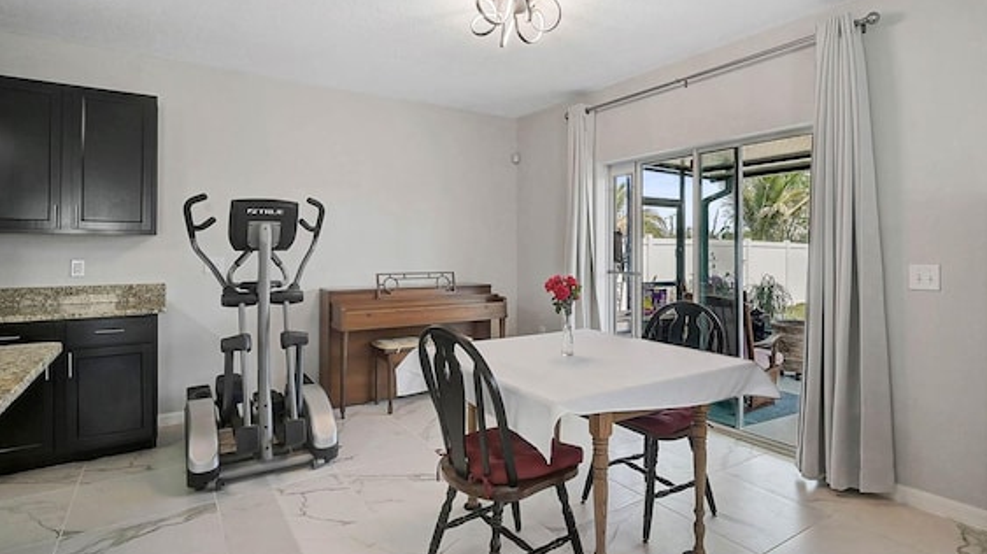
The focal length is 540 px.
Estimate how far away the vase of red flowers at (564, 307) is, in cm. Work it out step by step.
Edges: (550, 276), (573, 353)
Physical size ≈ 36.7 cm
Size in the image = √((573 − 550)² + (353 − 276)²) = 80 px
Distance from the camera = focal length × physical size / size in the image = 540 × 36.7 / 80 = 247.7 cm
